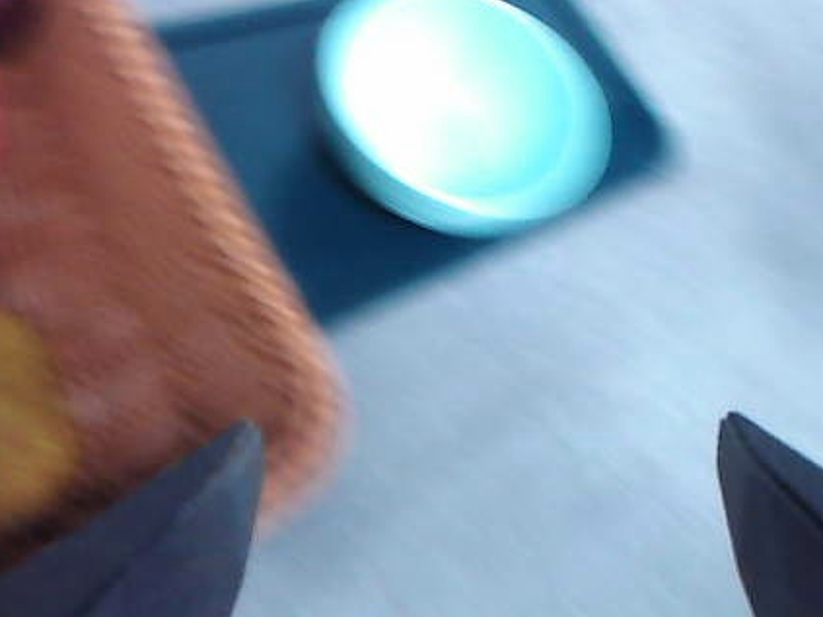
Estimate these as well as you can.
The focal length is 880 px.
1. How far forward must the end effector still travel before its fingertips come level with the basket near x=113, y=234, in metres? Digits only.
0.206
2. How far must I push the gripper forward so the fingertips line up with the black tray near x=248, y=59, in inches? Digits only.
12.3
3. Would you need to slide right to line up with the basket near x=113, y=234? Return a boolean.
False
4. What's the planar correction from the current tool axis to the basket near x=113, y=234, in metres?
0.143 left, 0.047 down
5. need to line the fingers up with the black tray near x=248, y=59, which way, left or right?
left
